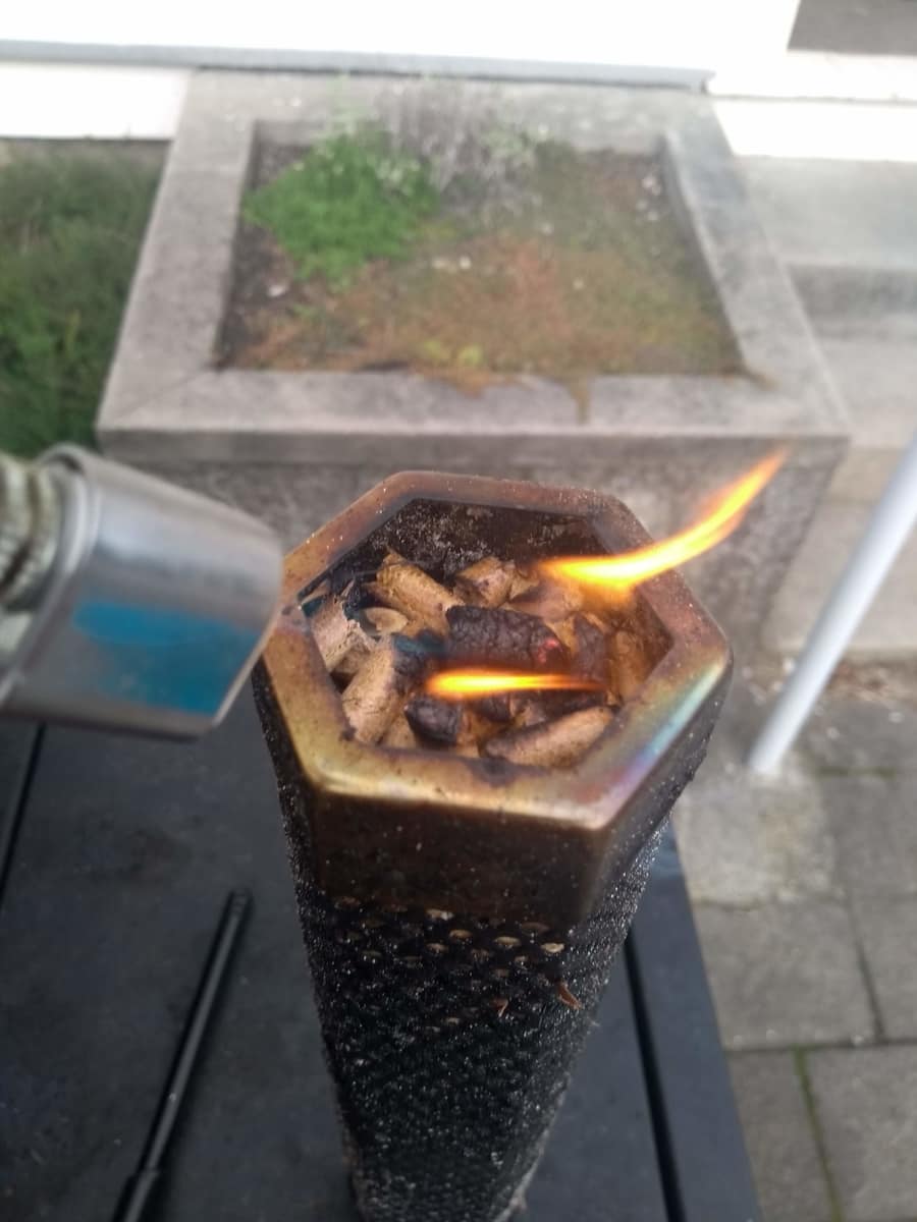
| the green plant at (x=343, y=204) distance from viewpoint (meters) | 1.44 |
